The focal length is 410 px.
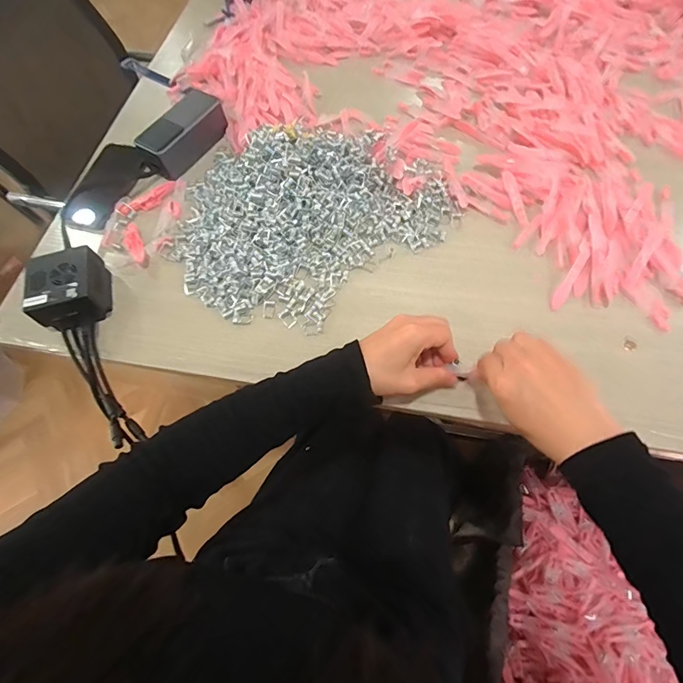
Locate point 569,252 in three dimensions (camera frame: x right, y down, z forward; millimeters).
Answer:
(267, -104, 478)

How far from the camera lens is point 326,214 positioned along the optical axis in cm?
51.2

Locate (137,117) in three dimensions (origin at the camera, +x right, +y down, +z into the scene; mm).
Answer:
(-327, -358, 653)

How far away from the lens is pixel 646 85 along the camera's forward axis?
588 millimetres

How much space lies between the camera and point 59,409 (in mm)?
1197

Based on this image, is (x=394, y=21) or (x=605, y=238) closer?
(x=605, y=238)

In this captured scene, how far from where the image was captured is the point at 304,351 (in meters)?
0.457

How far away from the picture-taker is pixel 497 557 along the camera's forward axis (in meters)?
0.668

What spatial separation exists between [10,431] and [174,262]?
1.049 m

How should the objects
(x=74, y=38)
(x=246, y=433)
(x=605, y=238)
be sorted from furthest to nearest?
(x=74, y=38) > (x=605, y=238) > (x=246, y=433)

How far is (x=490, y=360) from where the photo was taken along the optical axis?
0.372 meters

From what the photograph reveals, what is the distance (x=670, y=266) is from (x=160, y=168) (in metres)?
0.642

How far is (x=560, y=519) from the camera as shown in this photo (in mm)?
739

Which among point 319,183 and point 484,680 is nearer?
point 319,183

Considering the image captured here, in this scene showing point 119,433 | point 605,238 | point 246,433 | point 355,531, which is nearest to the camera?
point 246,433

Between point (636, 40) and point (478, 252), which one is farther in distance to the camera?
point (636, 40)

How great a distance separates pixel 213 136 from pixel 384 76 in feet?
0.942

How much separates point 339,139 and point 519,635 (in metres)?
0.836

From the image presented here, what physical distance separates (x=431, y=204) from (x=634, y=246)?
0.775ft

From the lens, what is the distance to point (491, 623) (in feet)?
2.047

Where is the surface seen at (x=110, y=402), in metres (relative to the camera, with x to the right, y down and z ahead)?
(-0.247, 0.065, 0.436)

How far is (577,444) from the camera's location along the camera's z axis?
307 millimetres

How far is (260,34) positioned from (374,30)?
0.613 feet
